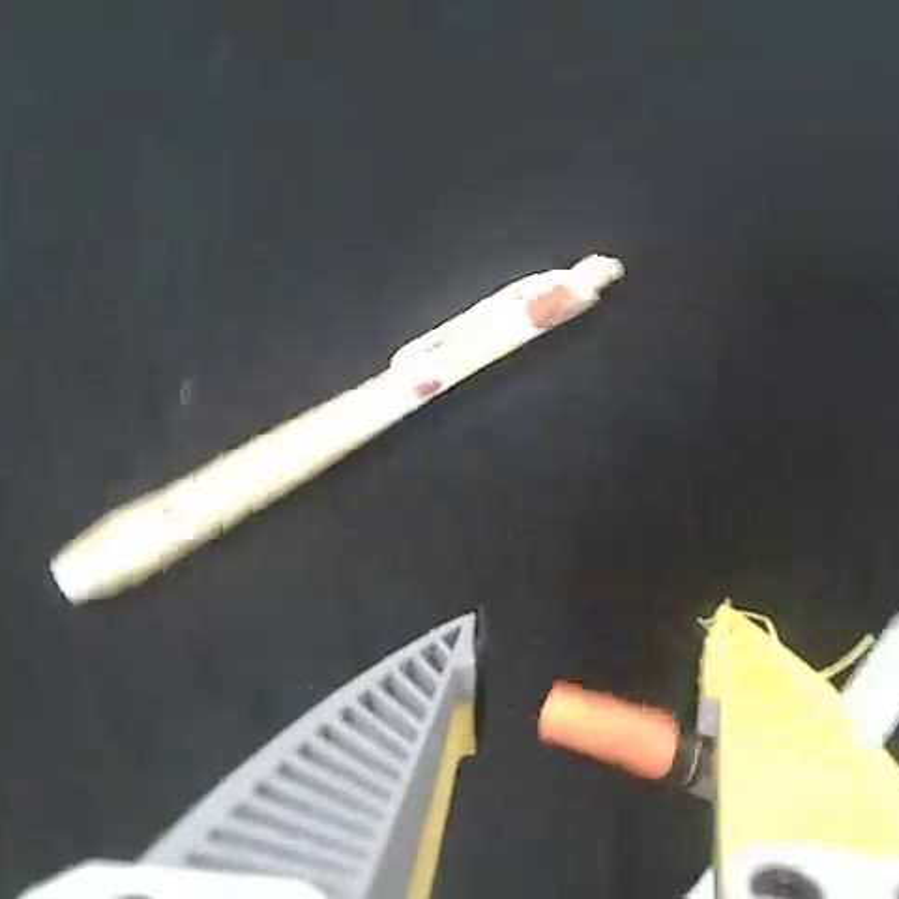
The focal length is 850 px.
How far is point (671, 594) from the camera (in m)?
0.20
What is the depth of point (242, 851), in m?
0.08
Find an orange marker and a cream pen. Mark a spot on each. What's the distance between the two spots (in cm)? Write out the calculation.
Orange marker: pixel (609, 729), depth ≈ 18.9 cm
Cream pen: pixel (328, 435), depth ≈ 19.4 cm
Offset across the image ≈ 9.1 cm
Depth offset = 19.4 − 18.9 = 0.5 cm
Straight-line distance = √(offset across the image² + depth offset²) = √(9.1² + 0.5²) = 9.1 cm
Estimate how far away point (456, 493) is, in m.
0.20
